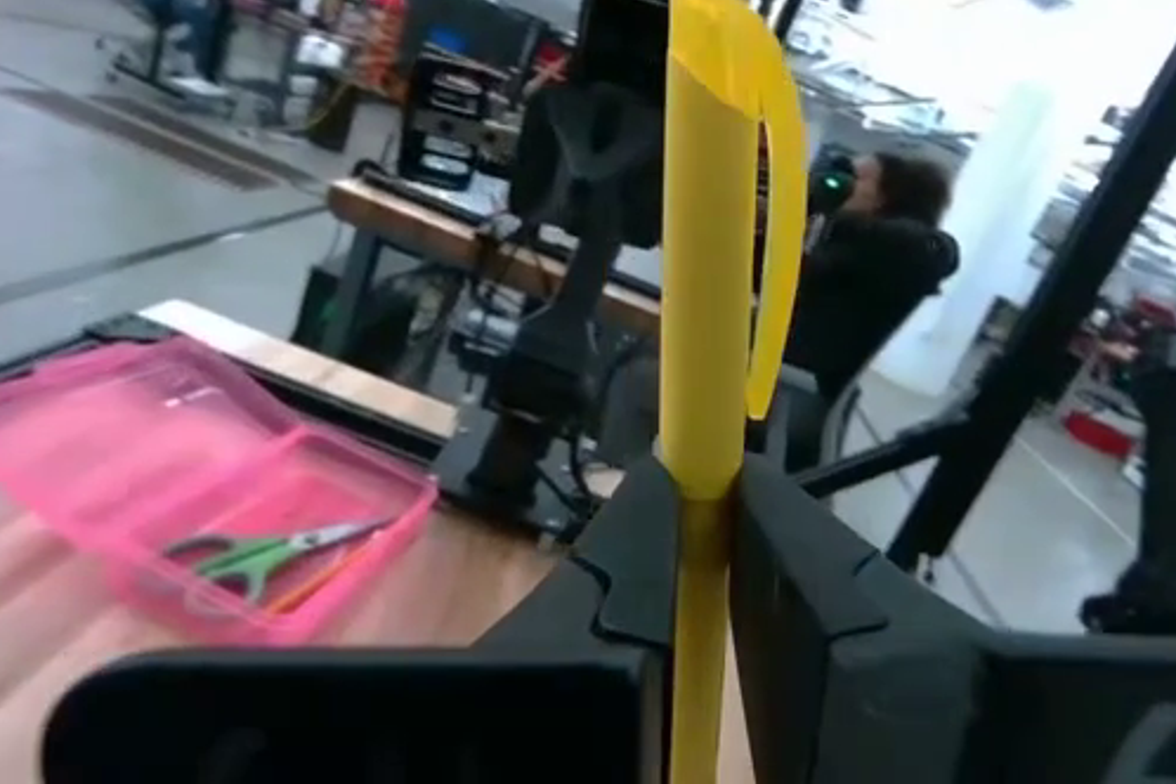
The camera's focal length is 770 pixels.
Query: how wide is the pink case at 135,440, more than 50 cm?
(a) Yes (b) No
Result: b
